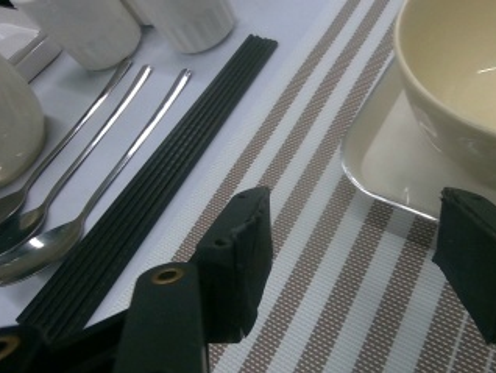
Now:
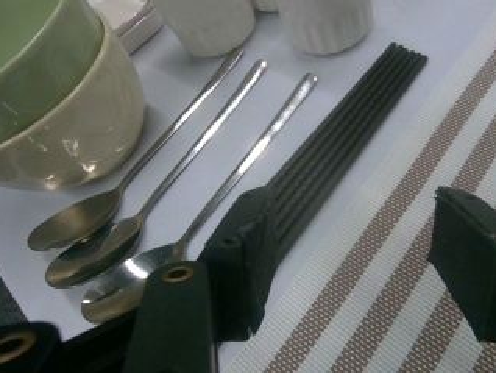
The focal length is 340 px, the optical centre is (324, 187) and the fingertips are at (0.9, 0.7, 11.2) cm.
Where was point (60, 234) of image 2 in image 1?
out of view
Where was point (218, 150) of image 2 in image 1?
[111, 142]
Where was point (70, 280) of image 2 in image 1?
out of view
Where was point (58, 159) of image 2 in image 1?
out of view
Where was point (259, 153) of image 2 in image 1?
[145, 137]
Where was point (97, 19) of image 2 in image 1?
out of view
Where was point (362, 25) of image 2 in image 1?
[222, 23]
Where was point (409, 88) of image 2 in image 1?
[262, 67]
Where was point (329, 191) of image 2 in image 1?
[199, 154]
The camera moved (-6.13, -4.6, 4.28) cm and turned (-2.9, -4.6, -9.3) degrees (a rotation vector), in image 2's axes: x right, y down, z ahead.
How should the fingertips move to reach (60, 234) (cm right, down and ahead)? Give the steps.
Same point in image 1: out of view, so can't triangulate
Depth by eye ≈ 19.1 cm
Right of the camera ≈ -15.0 cm
Down from the camera ≈ 2.7 cm
From the fingertips = (right, down, depth) − fingertips = (-15.0, 2.7, 19.1) − (0.9, 0.7, 11.2) = (-15.9, 2.0, 7.9) cm
Would closing now pinch that exact spot? no
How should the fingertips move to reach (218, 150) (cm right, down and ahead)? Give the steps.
Same point in image 1: (111, 142)
Lens distortion: small
Without the rotation = (111, 142) rotated by (2.9, 4.6, 9.3) degrees = (156, 96)
Parallax in x = 156 − 218 = -62 px
Pixels from centre = 156 − 324 = -168 px
Depth = (focal length × move right − pixels from centre × move ahead) ÷ parallax = (340 × (-6.13) − (-168) × 4.28) ÷ (-62) = (-2084.2 − (-719.04)) ÷ (-62) = -1365.16 ÷ (-62) = 22.0 cm
Right of the camera = (x − centre x) × depth ÷ focal length = (218 − 324) × 22.0 ÷ 340 = -6.9 cm
Down from the camera = (y − centre y) × depth ÷ focal length = (150 − 187) × 22.0 ÷ 340 = -2.4 cm
From the fingertips = (right, down, depth) − fingertips = (-6.9, -2.4, 22.0) − (0.9, 0.7, 11.2) = (-7.8, -3.1, 10.8) cm
Would closing now pinch that exact spot? no
